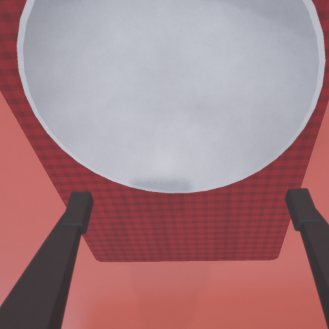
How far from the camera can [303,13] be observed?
0.142 meters

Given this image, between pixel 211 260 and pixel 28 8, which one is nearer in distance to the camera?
pixel 28 8

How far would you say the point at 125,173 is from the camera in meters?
0.235

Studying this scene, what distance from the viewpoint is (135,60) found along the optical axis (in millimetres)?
200

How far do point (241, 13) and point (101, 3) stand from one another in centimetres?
8.0

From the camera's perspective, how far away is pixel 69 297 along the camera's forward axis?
20.49 inches

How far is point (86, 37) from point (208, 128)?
106mm

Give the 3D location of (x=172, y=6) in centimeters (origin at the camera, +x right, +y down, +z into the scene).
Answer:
(0.5, -9.2, 17.4)

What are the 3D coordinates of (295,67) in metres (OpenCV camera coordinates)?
(0.077, -0.057, 0.172)

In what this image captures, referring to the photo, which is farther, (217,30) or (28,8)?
(217,30)

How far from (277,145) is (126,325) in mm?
555

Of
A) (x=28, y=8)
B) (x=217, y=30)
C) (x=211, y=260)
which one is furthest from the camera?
(x=211, y=260)

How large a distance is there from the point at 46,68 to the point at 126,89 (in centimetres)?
5.5

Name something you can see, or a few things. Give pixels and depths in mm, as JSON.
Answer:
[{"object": "bowl", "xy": [172, 80], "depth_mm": 208}]

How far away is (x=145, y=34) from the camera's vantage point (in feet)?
0.614

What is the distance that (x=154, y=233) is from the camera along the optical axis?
357 mm

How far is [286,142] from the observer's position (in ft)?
0.644

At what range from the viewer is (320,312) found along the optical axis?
0.517m
